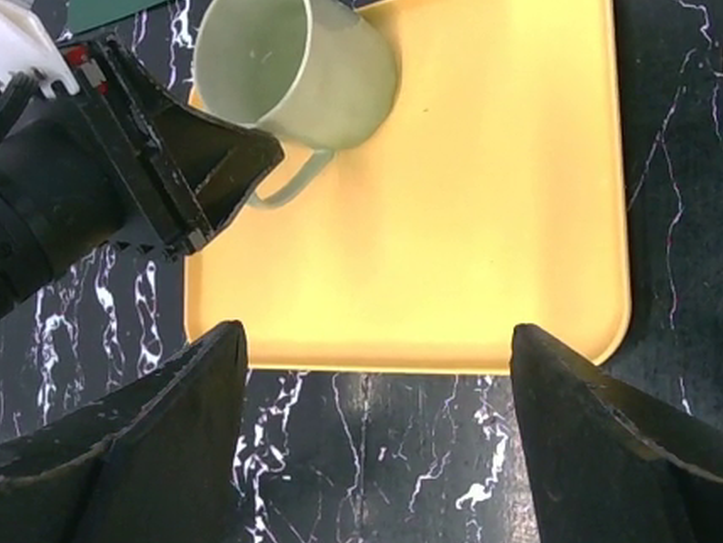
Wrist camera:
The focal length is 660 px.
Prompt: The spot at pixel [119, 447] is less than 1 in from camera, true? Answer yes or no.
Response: No

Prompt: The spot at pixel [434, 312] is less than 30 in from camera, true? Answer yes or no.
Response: Yes

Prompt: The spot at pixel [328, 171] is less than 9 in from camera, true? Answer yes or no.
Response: No

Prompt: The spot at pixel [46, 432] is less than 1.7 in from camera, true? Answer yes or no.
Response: No

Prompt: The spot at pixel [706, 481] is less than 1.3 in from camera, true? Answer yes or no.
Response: No

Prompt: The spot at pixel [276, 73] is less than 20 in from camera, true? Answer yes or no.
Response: Yes

